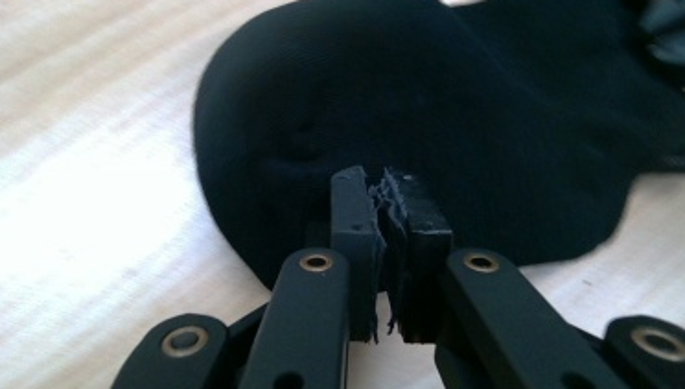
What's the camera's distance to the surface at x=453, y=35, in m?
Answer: 0.107 metres.
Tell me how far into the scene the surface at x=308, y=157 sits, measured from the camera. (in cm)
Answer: 9.8 centimetres.
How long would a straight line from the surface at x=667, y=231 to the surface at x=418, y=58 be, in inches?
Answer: 4.1 inches.
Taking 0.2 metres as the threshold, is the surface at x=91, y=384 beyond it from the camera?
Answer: Nope.
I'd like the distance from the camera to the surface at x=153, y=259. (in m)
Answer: 0.101 metres.
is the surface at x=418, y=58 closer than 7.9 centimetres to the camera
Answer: Nope.
